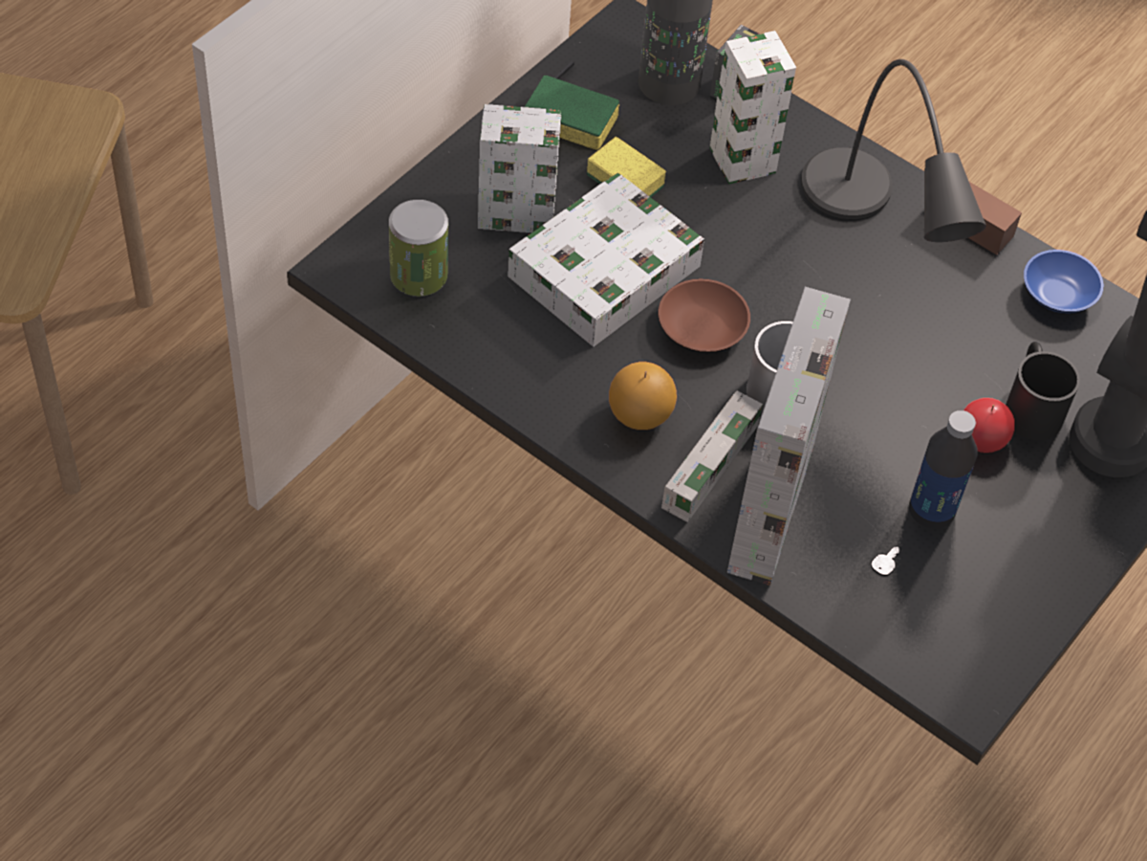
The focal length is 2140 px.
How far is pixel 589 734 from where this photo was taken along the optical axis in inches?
122.42

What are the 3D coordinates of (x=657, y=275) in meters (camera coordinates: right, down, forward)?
(0.106, -0.197, 2.719)

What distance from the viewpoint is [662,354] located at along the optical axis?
2711 mm

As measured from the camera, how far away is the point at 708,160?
9.554 ft

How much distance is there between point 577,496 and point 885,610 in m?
0.927

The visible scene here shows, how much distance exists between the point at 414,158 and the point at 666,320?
560mm

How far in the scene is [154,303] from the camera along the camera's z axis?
3532mm

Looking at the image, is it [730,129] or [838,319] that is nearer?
[838,319]

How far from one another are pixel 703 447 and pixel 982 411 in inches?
13.64

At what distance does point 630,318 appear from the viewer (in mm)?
2739

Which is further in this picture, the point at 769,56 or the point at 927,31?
the point at 927,31

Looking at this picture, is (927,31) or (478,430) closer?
(478,430)

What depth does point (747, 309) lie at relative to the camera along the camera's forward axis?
2729mm

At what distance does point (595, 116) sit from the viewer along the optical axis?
114.35 inches

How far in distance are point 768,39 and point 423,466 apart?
958 mm

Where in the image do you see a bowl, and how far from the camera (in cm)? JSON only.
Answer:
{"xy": [1063, 281], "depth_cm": 281.3}

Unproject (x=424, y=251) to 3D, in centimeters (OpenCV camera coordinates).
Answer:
(-18.6, -22.4, 266.9)

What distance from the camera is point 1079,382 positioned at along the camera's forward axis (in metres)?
2.615

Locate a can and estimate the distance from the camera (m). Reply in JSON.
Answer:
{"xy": [418, 248], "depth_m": 2.663}
